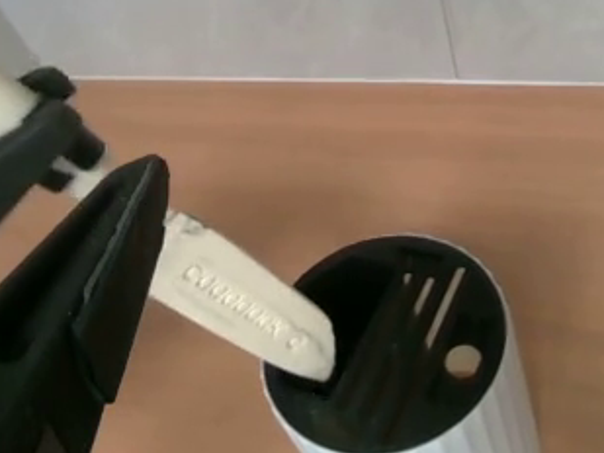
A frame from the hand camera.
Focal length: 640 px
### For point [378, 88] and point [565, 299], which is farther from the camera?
point [378, 88]

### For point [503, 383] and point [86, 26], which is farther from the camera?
point [86, 26]

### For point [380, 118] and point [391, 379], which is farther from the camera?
point [380, 118]

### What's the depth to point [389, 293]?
376 millimetres

